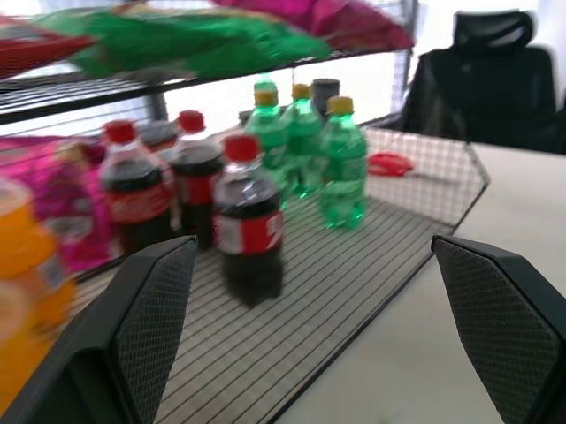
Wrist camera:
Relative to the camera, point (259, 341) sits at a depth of 29.3 cm.
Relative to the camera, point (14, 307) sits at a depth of 17.4 cm.
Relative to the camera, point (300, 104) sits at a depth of 46.4 cm.
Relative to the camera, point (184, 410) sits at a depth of 24.3 cm.
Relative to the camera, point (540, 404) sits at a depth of 6.3 cm.
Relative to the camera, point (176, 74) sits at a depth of 18.9 cm.
